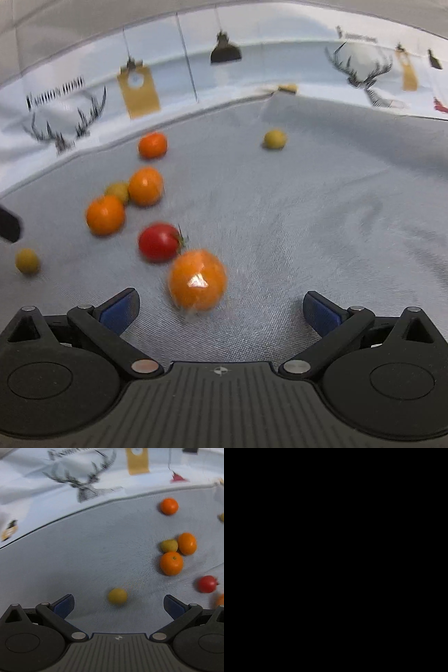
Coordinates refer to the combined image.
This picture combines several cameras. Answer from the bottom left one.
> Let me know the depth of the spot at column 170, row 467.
31.4 centimeters
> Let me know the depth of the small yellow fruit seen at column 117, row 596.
19.2 centimeters
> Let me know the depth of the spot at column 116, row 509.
27.3 centimeters
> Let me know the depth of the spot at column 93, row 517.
27.1 centimeters
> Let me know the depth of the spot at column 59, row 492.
32.1 centimeters
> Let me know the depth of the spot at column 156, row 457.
29.1 centimeters
